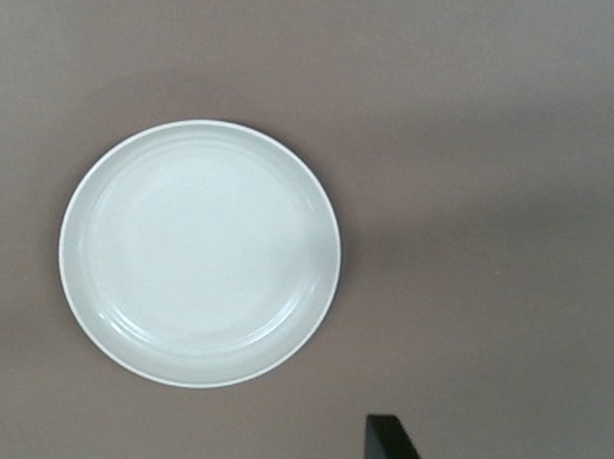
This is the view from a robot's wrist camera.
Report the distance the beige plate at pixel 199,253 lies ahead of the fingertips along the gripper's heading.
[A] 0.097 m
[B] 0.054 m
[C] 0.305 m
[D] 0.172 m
C
